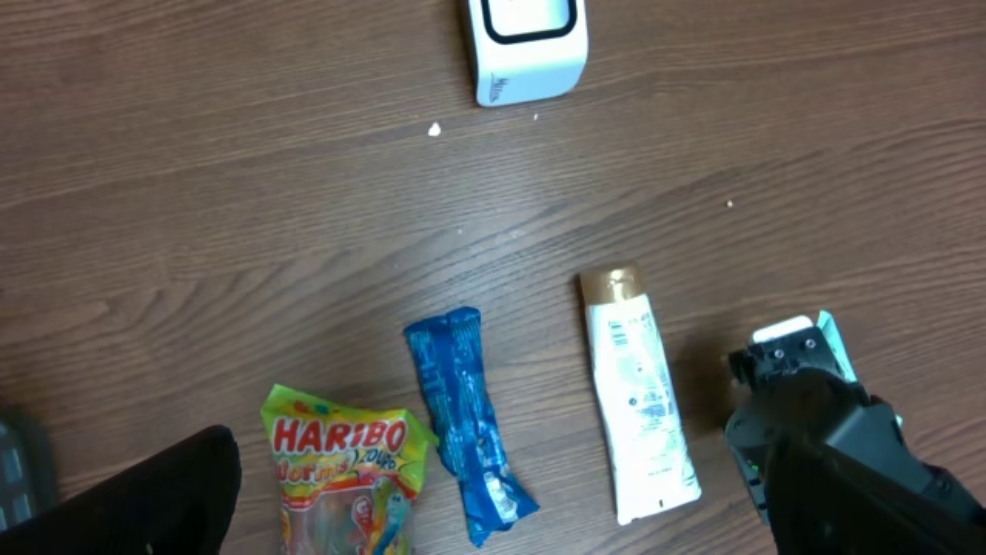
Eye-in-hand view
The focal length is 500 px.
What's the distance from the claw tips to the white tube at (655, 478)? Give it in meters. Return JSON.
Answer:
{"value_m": 0.37}
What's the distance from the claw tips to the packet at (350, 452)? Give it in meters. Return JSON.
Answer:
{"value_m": 0.30}
